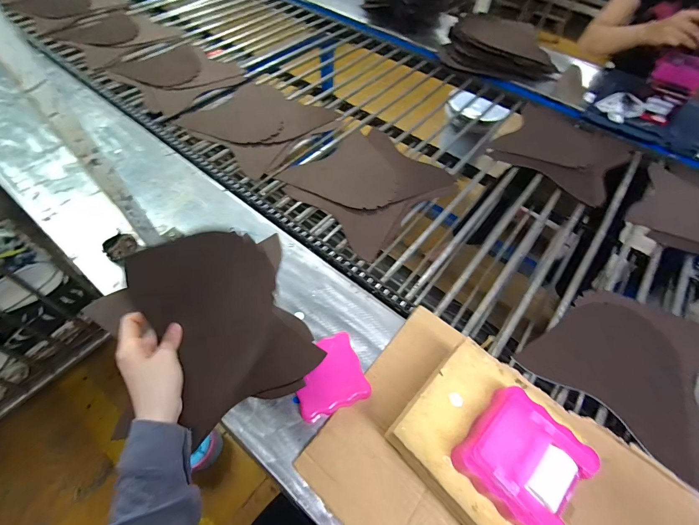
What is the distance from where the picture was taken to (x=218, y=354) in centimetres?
47.7

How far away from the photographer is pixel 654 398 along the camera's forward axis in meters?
0.522

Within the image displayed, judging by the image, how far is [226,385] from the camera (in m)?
0.473

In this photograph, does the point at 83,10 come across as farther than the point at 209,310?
Yes

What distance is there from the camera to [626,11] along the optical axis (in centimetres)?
97.1

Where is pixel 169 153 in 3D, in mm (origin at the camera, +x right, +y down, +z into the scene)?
(-416, -251, 756)

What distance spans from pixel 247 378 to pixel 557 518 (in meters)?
0.400

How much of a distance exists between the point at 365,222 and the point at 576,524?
560 millimetres

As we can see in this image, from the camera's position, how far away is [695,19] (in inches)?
29.16

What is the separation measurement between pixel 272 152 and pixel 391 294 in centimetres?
46.0

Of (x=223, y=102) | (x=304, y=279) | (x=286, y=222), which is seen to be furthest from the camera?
(x=223, y=102)

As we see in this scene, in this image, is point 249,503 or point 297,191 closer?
point 297,191

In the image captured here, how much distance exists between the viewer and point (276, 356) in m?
0.527

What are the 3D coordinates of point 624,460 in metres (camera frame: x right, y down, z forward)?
(0.368, 0.264, 0.438)

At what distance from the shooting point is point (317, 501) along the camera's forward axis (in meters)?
0.412

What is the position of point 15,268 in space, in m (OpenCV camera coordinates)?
(-0.777, 0.014, 0.763)

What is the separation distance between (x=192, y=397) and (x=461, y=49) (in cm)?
119.9

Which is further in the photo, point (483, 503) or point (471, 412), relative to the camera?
point (471, 412)

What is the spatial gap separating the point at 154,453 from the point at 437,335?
0.395 m

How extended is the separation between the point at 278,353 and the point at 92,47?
115.1 centimetres

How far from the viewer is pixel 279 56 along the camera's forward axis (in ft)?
3.493

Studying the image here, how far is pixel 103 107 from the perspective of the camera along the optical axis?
2.720ft

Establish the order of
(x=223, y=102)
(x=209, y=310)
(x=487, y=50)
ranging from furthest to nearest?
(x=487, y=50) > (x=223, y=102) > (x=209, y=310)
